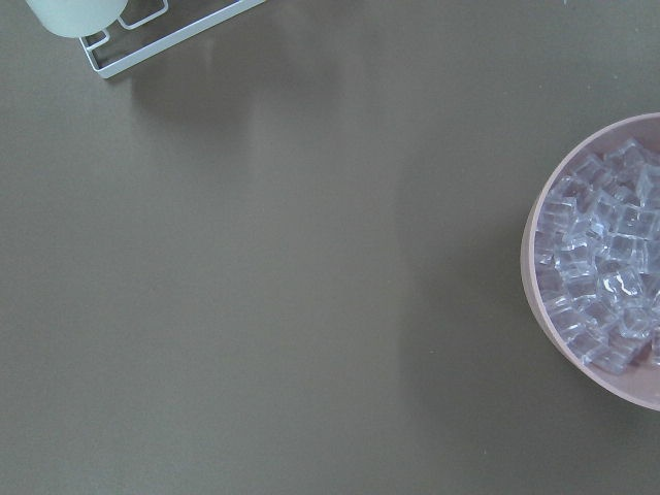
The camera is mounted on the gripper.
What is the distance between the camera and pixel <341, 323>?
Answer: 0.408 meters
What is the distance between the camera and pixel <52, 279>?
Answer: 0.422 meters
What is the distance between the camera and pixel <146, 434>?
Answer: 0.403 meters
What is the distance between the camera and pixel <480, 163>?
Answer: 0.419 meters
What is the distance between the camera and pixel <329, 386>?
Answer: 0.402 meters
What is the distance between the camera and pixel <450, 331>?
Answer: 0.404 meters
